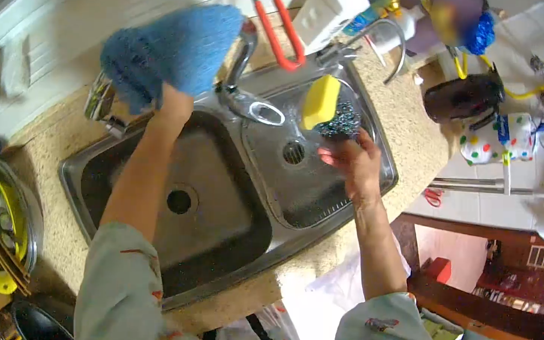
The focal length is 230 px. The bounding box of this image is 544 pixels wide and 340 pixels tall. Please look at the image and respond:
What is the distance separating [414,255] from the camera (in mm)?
1575

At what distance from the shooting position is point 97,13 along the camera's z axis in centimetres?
24.8

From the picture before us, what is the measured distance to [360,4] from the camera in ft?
1.009

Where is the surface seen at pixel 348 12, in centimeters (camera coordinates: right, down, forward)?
(14.5, -26.5, 31.9)

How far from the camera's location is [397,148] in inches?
22.58

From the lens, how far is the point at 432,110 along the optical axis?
0.619 meters

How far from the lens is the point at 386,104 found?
56.3cm

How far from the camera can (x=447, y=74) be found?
2.016ft

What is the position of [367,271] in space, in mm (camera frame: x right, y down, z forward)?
(171, 178, 356)

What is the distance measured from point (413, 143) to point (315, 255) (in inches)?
16.61

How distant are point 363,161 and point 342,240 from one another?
0.249 m

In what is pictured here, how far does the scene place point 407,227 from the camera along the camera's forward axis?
1.540 meters

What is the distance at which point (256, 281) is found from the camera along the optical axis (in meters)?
0.493

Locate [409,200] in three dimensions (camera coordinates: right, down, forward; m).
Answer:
(0.405, 0.096, 0.592)
